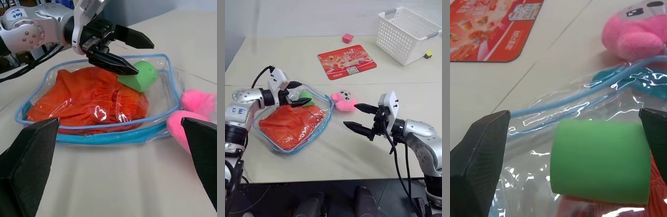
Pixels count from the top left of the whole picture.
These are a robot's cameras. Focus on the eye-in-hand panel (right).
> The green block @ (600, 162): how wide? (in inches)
1.8 in
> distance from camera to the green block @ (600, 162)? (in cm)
8.9 cm
